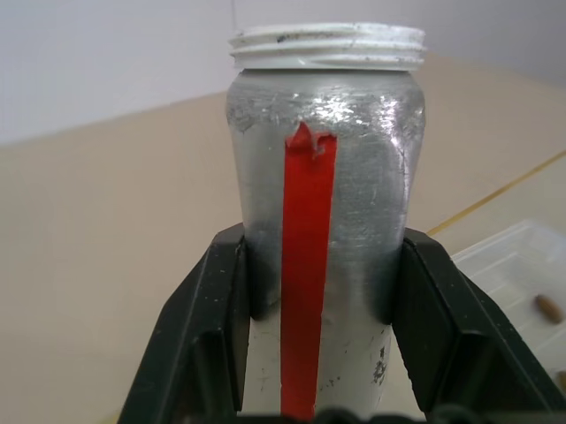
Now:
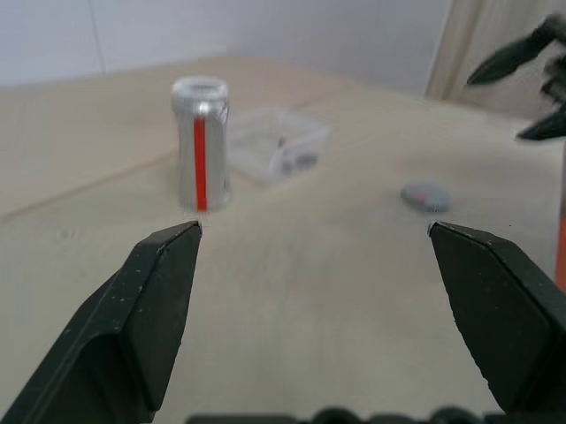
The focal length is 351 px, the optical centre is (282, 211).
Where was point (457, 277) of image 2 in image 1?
on the gripper
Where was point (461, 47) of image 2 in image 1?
out of view
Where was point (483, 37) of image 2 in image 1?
out of view
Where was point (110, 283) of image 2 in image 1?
on the gripper
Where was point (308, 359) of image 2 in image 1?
out of view
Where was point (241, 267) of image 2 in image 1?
out of view
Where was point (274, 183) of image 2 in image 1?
out of view
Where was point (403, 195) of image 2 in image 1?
out of view
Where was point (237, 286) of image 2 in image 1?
out of view
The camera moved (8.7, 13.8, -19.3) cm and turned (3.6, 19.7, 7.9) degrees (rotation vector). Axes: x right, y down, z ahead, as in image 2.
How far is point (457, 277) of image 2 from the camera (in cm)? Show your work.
Match in image 1: it moves with the camera, so can't triangulate
Estimated depth ≈ 8.8 cm
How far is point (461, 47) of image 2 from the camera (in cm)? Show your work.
Match in image 1: out of view, so can't triangulate
Estimated depth ≈ 104.6 cm
